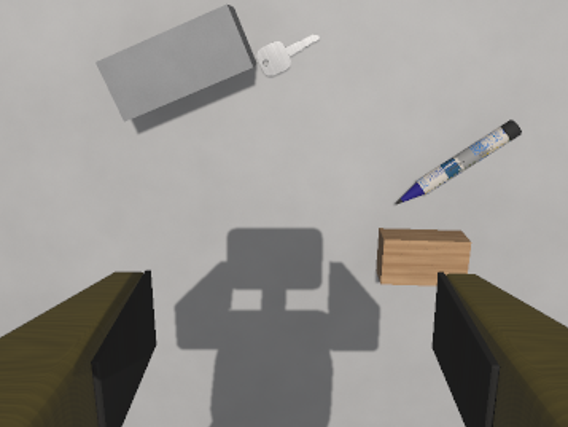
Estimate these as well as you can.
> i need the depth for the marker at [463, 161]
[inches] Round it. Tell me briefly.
Looking through the camera, the marker at [463, 161] is about 14 inches away.
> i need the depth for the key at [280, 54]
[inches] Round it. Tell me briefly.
Looking through the camera, the key at [280, 54] is about 14 inches away.
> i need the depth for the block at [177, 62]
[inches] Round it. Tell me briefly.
Looking through the camera, the block at [177, 62] is about 12 inches away.
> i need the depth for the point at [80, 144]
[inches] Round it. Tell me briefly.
Looking through the camera, the point at [80, 144] is about 15 inches away.
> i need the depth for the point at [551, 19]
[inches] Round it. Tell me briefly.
Looking through the camera, the point at [551, 19] is about 14 inches away.
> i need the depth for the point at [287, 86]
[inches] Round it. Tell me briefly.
Looking through the camera, the point at [287, 86] is about 14 inches away.
